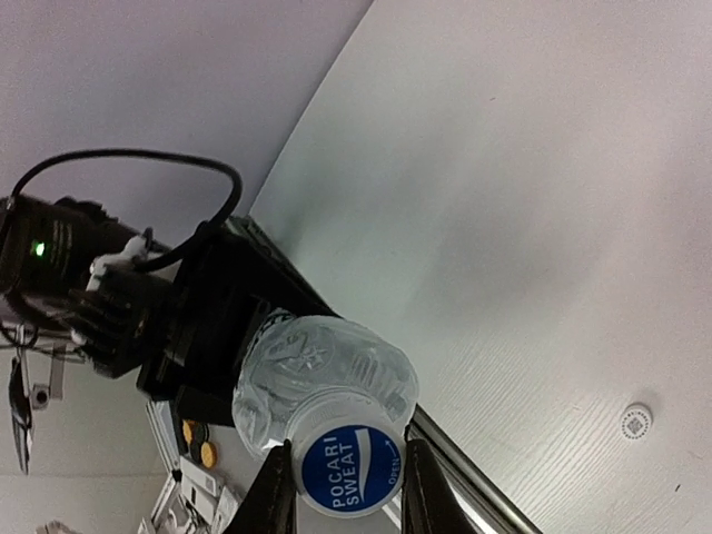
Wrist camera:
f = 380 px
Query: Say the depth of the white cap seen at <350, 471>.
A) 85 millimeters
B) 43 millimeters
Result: A
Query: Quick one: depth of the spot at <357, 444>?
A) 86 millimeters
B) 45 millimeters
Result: A
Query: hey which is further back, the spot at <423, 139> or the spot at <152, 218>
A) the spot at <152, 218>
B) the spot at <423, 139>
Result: A
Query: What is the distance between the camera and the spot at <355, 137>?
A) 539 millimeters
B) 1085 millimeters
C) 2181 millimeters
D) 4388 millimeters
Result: A
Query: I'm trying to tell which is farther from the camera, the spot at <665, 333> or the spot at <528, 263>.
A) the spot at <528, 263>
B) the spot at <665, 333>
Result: A
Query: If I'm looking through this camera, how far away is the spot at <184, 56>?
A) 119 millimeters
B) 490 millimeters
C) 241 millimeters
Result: B
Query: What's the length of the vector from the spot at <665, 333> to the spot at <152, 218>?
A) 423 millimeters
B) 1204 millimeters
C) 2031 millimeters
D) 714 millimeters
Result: D
